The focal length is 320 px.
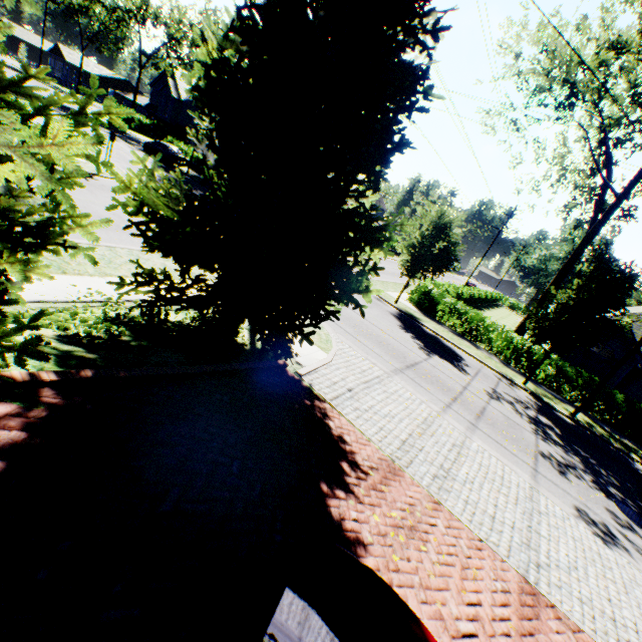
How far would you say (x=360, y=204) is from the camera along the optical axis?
141 ft

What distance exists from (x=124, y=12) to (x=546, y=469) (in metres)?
61.6

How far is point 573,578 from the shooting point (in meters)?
5.82

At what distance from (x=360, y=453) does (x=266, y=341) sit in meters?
2.82

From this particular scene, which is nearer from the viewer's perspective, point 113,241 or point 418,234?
point 113,241

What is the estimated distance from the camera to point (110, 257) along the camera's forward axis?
8.71 meters

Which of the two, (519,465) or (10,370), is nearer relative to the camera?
(10,370)

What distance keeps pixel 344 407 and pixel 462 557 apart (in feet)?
11.2

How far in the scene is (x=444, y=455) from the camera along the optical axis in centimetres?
745

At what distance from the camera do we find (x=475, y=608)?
421cm

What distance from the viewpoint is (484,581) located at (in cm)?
477

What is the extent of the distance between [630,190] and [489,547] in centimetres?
2079

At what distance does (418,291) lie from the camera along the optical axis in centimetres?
2161

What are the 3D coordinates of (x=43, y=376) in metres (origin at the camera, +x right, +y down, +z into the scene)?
(-3.19, 0.64, 3.69)

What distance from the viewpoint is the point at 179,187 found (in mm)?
6324

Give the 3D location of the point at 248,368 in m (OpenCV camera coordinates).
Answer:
(-1.50, 0.98, 6.61)

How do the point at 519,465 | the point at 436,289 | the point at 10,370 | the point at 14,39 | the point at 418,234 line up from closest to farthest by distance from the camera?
the point at 10,370
the point at 519,465
the point at 418,234
the point at 436,289
the point at 14,39

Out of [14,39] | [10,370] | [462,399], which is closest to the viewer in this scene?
[10,370]

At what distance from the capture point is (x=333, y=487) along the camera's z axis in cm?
486

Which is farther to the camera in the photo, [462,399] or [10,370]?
[462,399]

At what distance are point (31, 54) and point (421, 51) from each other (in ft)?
384

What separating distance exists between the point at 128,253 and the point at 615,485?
16960 millimetres

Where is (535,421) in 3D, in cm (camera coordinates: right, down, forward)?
(831, 391, 1245)
